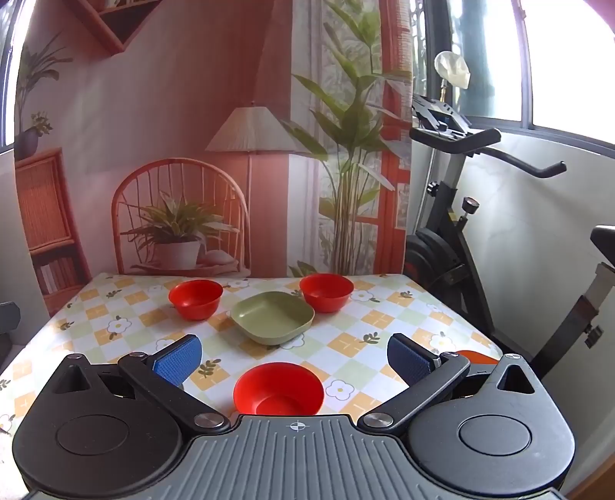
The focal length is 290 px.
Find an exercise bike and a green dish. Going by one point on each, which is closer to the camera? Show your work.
Exercise bike: pixel (438, 257), depth: about 88.9 cm
Green dish: pixel (272, 318), depth: about 59.0 cm
Depths: 59.0 < 88.9
Closer: green dish
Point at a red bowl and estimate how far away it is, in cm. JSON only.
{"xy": [287, 389], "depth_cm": 39.8}
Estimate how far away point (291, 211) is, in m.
0.838
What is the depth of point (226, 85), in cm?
63.0
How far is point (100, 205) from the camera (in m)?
0.686
